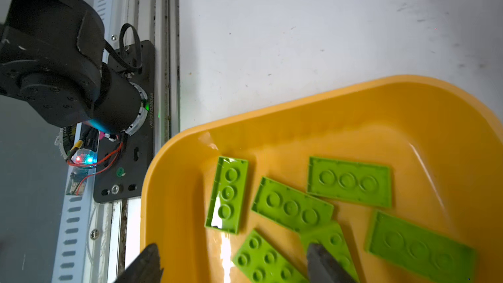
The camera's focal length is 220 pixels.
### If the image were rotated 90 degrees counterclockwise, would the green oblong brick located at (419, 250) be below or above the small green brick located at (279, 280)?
Above.

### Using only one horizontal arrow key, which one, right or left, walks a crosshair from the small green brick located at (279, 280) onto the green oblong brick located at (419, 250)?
Right.

